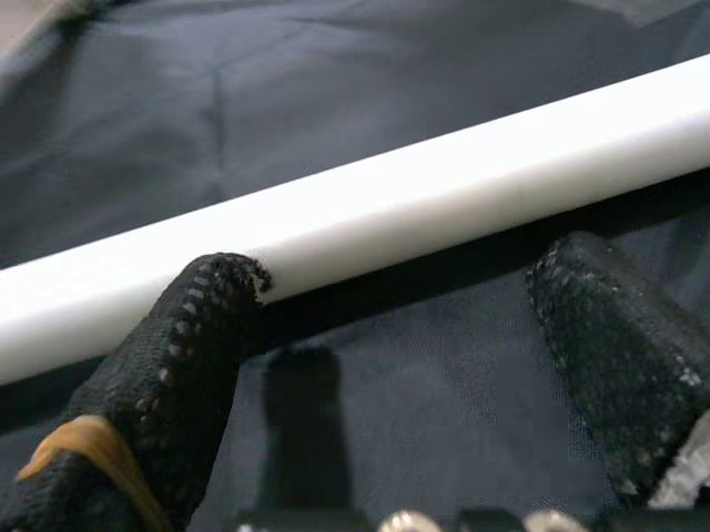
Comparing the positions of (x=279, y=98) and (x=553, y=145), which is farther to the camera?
(x=279, y=98)

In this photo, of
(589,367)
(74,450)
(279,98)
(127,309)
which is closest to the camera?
(74,450)

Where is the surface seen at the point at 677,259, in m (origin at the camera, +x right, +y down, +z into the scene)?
(0.081, 0.000, 0.113)

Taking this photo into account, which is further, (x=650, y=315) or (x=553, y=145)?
(x=553, y=145)

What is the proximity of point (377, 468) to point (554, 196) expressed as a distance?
7.2 centimetres

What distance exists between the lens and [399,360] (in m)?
0.110

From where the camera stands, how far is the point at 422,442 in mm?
99

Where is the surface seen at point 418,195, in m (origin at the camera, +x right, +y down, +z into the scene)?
(0.014, -0.014, 0.100)

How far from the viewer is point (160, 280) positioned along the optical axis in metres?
0.100

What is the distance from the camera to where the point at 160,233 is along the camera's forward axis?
4.06 inches

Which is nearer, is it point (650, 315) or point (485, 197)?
point (650, 315)

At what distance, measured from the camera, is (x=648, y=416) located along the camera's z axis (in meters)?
0.064

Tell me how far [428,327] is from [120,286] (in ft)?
0.240

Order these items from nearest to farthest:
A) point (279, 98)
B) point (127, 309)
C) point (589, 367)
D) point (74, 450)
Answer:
1. point (74, 450)
2. point (589, 367)
3. point (127, 309)
4. point (279, 98)

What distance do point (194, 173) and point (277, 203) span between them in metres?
0.095

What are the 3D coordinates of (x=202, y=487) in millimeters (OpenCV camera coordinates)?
(-24, 35, 68)

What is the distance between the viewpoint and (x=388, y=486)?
0.096 meters

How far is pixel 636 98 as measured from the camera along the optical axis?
9.9 cm

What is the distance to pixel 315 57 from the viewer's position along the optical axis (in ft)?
0.667

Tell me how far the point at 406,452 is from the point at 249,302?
0.048 metres

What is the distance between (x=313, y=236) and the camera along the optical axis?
100 millimetres

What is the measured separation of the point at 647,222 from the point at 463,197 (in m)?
0.052

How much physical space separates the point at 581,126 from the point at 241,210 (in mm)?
79
